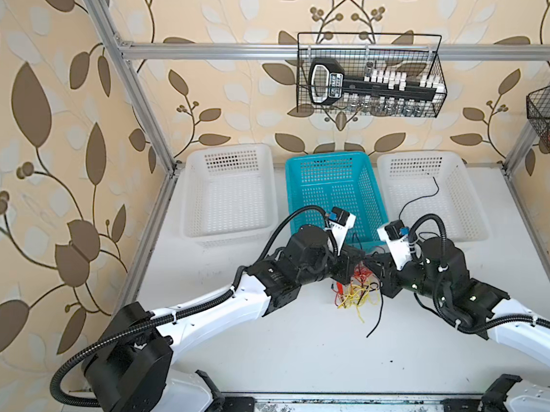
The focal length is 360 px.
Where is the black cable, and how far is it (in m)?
(433, 195), 1.123 m
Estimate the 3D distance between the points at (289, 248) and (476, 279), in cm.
33.9
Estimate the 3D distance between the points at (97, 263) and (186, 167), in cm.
36.5
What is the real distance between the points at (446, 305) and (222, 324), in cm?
36.9
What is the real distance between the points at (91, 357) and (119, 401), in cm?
7.2
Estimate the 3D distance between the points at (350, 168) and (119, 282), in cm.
75.0
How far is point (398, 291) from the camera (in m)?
0.714
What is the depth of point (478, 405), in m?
0.760
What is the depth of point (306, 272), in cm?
65.3
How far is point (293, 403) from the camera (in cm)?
77.9
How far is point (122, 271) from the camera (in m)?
1.003
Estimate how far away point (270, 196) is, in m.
1.021
